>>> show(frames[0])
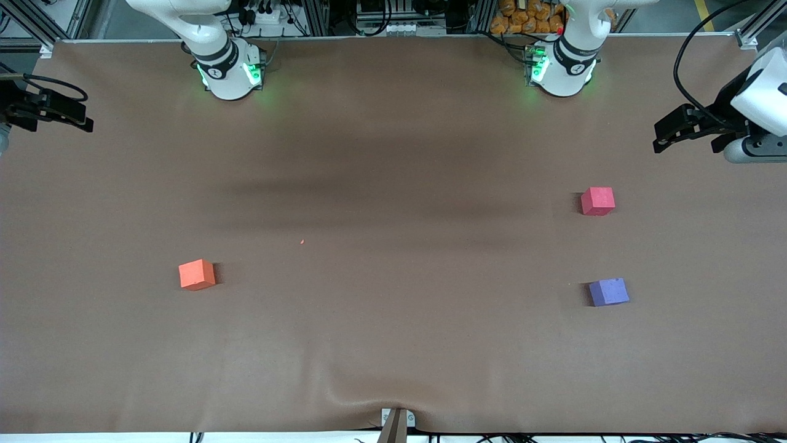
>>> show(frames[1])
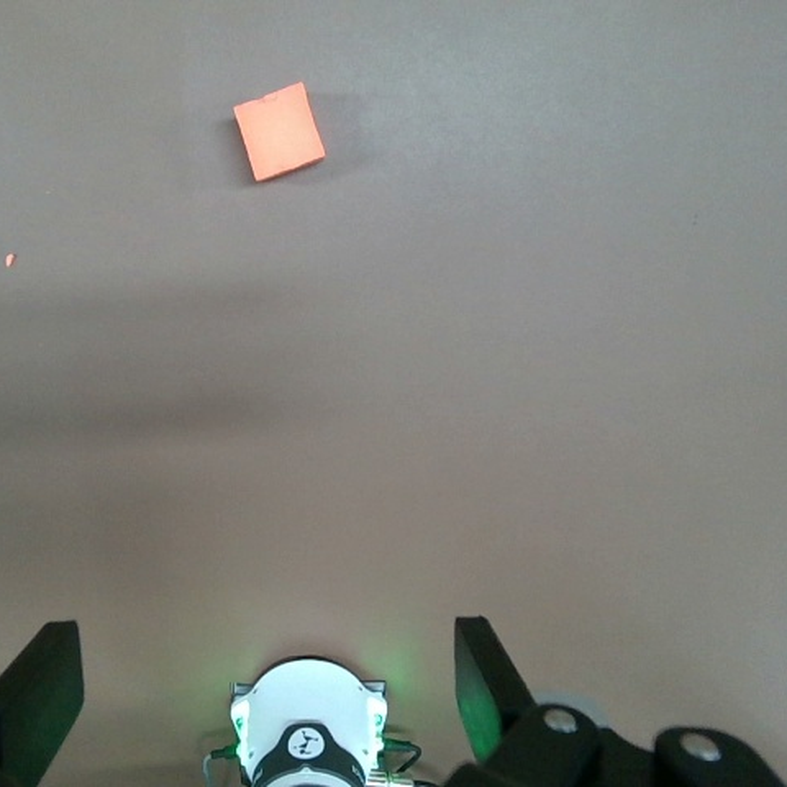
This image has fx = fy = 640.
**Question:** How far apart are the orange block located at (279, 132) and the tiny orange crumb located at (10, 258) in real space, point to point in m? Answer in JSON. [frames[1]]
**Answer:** {"value_m": 0.287}

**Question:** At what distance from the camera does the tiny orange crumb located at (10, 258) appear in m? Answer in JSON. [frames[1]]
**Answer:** {"value_m": 0.606}

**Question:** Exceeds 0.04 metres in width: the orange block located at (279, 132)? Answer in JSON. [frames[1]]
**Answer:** {"value": true}

